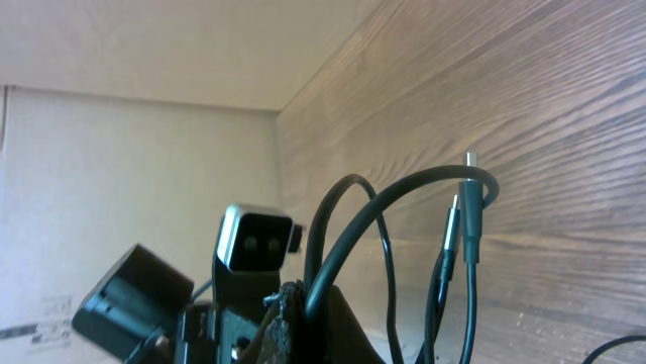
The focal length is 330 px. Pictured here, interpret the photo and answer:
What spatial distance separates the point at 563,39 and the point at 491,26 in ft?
0.272

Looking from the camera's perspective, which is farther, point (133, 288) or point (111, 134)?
point (111, 134)

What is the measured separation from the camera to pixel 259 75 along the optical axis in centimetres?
73.7

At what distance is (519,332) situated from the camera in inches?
13.47

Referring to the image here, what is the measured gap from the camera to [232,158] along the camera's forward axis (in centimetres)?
96.1

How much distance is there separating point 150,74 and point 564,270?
0.772 metres

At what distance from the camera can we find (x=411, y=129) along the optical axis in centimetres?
47.9

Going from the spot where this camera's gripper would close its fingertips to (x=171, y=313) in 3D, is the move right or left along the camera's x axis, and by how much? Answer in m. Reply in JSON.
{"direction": "left", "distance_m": 0.114}

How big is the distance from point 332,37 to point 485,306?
0.505 m

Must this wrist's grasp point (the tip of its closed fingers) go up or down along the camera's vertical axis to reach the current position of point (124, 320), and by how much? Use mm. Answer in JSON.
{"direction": "down", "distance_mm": 68}

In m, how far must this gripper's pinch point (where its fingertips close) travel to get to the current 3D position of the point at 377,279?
0.502

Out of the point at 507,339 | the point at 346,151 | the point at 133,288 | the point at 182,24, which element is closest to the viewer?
the point at 133,288

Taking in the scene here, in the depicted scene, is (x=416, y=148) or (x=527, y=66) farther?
(x=416, y=148)

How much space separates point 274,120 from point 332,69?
1.286 ft

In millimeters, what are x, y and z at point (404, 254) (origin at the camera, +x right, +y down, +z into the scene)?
(129, 113, 502)

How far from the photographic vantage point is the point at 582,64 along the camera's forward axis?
0.926ft

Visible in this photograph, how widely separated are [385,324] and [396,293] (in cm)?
7.0

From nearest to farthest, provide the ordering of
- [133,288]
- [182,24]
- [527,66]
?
[133,288] < [527,66] < [182,24]

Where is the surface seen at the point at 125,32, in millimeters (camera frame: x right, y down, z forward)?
(-330, -250, 550)

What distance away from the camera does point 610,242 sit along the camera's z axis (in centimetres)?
27.0

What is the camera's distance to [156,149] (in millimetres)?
873

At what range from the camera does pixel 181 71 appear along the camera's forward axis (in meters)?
0.690

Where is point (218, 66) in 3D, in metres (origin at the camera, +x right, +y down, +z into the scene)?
(-0.213, -0.238, 0.683)

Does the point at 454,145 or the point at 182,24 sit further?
the point at 182,24

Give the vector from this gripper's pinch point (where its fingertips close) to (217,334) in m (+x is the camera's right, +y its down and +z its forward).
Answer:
(-0.061, 0.056, 0.098)

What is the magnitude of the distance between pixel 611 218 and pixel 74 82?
914 millimetres

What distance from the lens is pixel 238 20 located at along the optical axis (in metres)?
0.544
